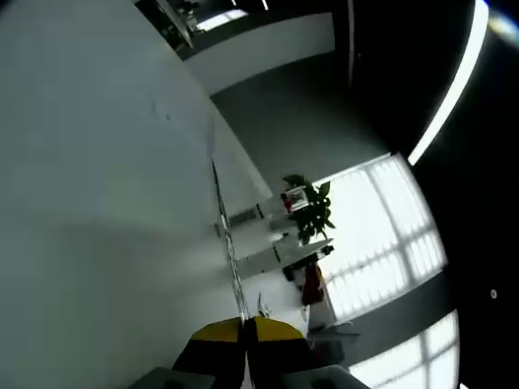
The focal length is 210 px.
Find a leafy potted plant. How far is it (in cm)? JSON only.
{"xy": [312, 218], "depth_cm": 100.8}
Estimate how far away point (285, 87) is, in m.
2.829
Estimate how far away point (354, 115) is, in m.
2.399
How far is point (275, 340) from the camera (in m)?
0.082
